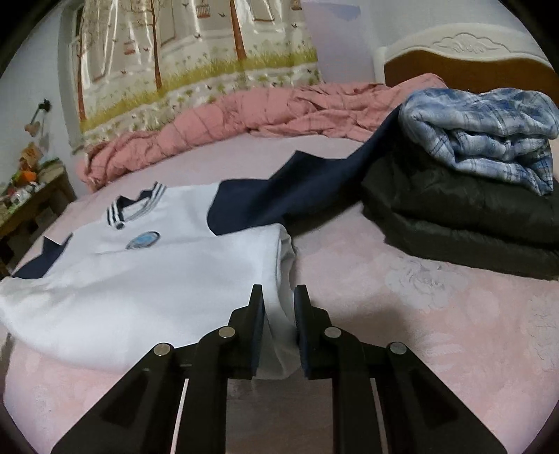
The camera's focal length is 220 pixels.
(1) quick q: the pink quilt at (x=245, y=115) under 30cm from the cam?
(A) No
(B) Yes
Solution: A
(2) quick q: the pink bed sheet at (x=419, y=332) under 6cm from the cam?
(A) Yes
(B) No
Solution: B
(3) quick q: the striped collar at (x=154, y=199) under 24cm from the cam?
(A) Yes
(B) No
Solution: B
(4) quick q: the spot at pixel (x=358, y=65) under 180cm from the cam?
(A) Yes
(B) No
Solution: A
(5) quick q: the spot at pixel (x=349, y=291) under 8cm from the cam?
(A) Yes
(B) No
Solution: B
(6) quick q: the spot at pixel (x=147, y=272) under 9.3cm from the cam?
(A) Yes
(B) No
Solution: B
